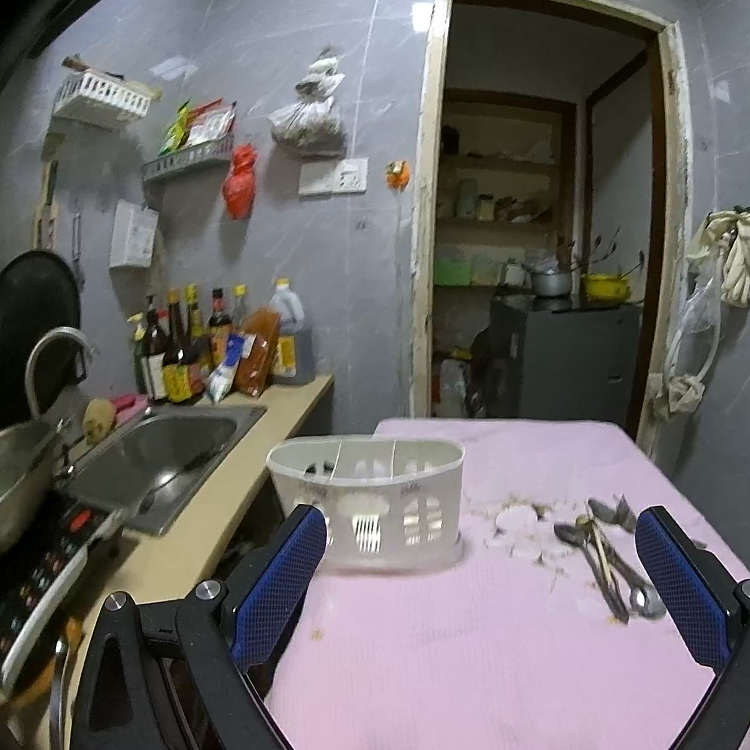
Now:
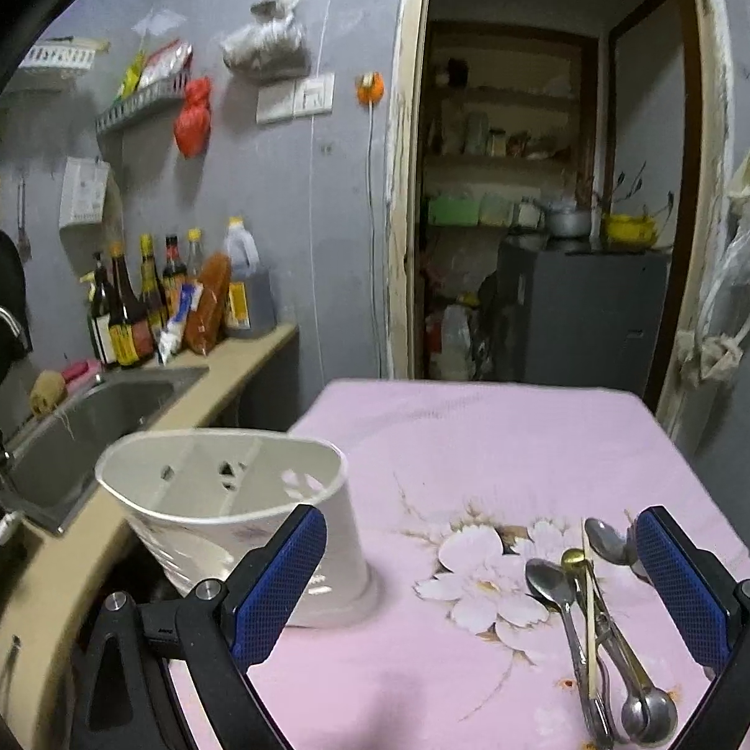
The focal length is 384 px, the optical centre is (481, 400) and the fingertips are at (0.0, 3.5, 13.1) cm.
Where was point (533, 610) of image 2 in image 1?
[563, 547]
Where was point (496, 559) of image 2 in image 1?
[534, 523]
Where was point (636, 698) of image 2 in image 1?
[638, 589]
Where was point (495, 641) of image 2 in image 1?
[542, 565]
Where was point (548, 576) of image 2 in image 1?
[569, 530]
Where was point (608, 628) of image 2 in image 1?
[612, 554]
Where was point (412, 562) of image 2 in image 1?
[479, 528]
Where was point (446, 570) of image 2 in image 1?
[503, 531]
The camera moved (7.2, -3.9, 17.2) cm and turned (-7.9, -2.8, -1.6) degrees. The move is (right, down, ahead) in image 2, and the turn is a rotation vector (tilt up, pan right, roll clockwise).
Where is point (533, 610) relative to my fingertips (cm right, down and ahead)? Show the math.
Same point in image 1: (563, 547)
Lens distortion: too large to triangulate
Depth by eye ~ 24.4 cm
Right of the camera ~ 3.7 cm
Down from the camera ~ 15.0 cm
Offset = (right, down, depth) - fingertips = (3.7, 15.0, 24.4) - (0.0, 3.5, 13.1) = (3.7, 11.5, 11.3) cm
Would the fingertips close on that exact spot? no
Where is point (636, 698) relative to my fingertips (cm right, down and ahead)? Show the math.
Same point in image 1: (638, 589)
Lens distortion: too large to triangulate
Depth by eye ~ 17.1 cm
Right of the camera ~ 9.7 cm
Down from the camera ~ 18.6 cm
Offset = (right, down, depth) - fingertips = (9.7, 18.6, 17.1) - (0.0, 3.5, 13.1) = (9.7, 15.1, 4.0) cm
Would the fingertips close on that exact spot? no
